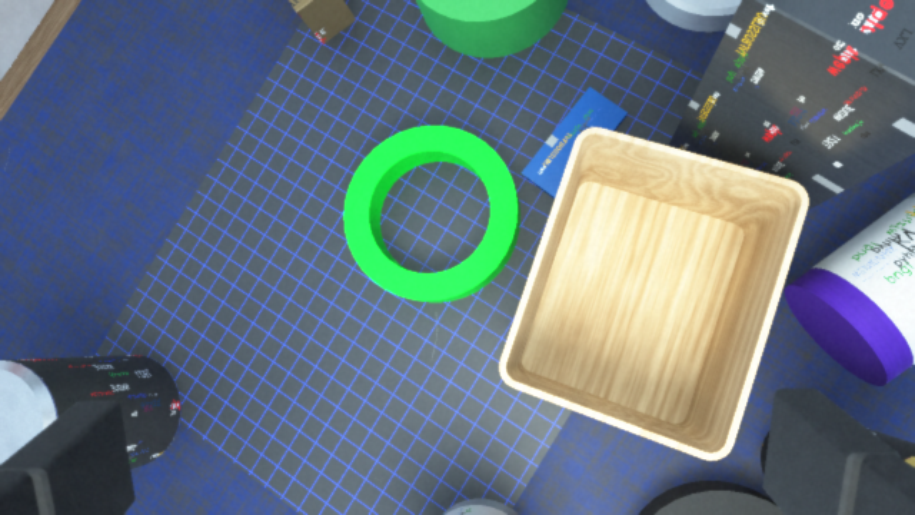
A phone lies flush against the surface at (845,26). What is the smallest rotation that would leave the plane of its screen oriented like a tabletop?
0 deg
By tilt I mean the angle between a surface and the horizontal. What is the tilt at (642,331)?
0 deg
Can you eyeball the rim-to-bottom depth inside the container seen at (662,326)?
0.093 m
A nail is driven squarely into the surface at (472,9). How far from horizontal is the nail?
90 deg
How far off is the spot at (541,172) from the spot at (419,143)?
0.077 m
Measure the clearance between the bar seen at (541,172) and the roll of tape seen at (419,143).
0.007 m
